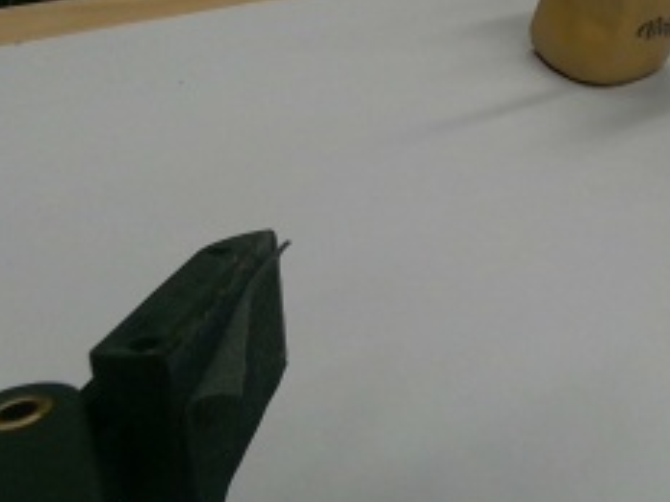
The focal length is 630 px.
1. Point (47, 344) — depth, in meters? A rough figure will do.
The depth is 0.21 m.
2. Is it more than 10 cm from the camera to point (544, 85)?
Yep
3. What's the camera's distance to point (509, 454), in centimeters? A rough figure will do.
Roughly 17 cm from the viewpoint.
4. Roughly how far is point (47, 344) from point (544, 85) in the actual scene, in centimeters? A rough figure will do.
The distance is about 26 cm.
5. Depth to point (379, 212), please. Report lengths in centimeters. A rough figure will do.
About 25 cm.
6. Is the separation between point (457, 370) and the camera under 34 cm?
Yep
